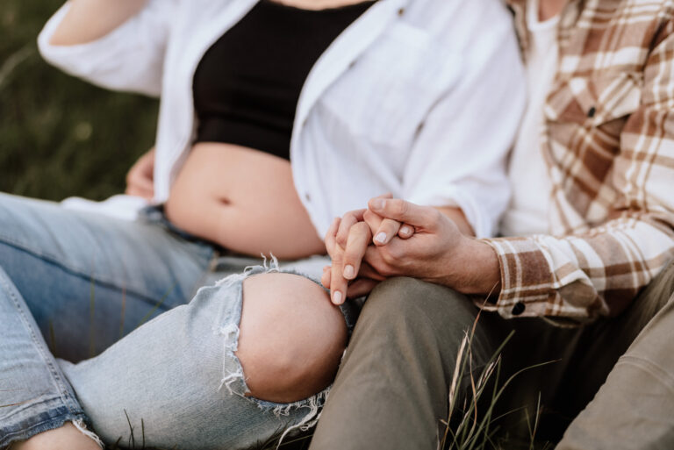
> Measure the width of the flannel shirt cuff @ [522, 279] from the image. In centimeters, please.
Approximately 10.7cm.
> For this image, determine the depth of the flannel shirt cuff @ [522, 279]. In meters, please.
Approximately 1.281m.
